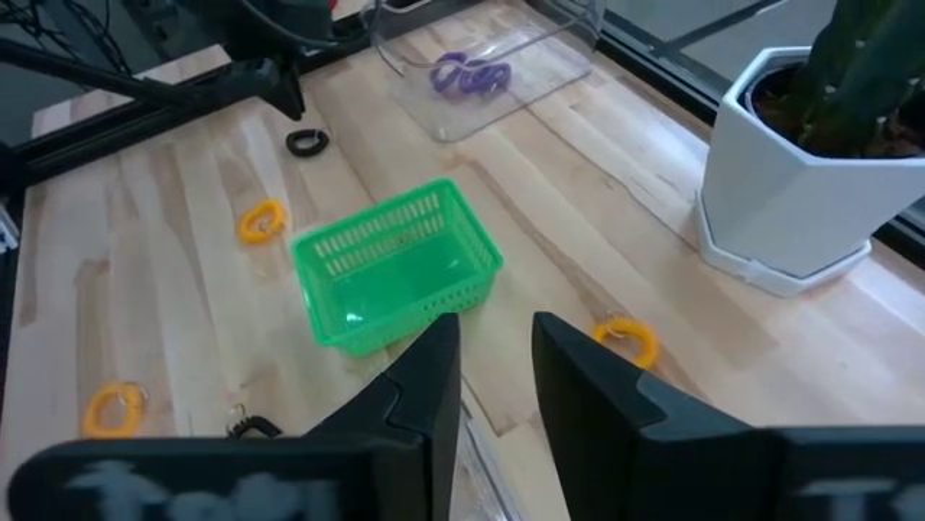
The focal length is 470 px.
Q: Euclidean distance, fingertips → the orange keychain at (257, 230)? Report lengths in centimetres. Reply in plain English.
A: The straight-line distance between the gripper tips and the orange keychain at (257, 230) is 45 centimetres.
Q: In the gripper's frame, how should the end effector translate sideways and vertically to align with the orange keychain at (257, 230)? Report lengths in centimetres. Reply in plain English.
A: To line the gripper up with the orange keychain at (257, 230) in its own frame, it should move 22 centimetres to the left and 9 centimetres down.
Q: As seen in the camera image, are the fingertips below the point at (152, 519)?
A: No.
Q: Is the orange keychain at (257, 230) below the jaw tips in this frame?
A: No.
